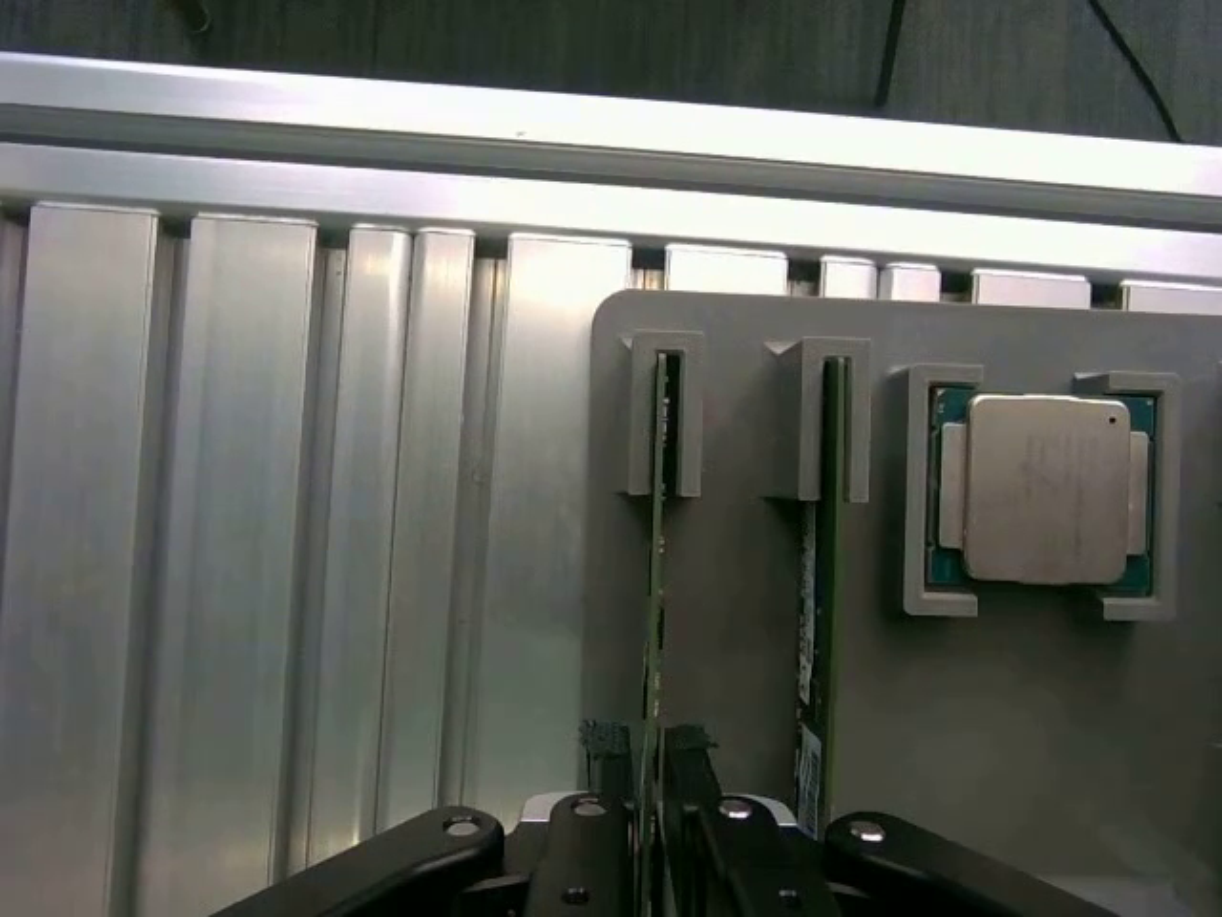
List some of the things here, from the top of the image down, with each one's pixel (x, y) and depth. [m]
1. gray plastic holder: [646, 346]; 0.162 m
2. gray plastic holder: [799, 444]; 0.162 m
3. gray plastic holder: [919, 600]; 0.172 m
4. gray plastic holder: [1159, 604]; 0.173 m

